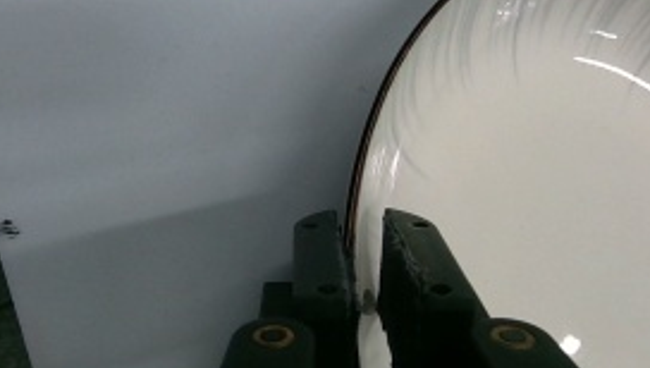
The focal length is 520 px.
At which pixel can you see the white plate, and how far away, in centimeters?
[601,209], 15.7 centimeters

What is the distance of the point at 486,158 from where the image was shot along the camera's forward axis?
13.5cm

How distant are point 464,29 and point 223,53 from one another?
0.189 feet

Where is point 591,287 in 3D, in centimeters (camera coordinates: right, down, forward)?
(7.5, 2.9, 14.5)

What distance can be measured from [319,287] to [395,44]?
3.64 inches

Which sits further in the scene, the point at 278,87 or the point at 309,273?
the point at 278,87

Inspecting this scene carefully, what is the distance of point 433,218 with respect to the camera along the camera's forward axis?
0.400ft

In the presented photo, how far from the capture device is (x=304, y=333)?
0.228 ft

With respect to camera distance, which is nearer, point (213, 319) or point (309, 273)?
point (309, 273)

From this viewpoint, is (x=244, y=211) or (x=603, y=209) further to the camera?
(x=603, y=209)

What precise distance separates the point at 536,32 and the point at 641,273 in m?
0.08

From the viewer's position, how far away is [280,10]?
136mm

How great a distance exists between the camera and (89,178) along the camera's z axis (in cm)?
10.8

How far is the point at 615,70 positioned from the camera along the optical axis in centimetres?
16.5

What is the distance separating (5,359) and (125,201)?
0.69 meters

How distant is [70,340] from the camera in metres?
0.10

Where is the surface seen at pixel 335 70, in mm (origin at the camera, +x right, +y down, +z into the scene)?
(3, -30, 139)

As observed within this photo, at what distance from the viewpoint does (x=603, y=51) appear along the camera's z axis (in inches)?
6.31
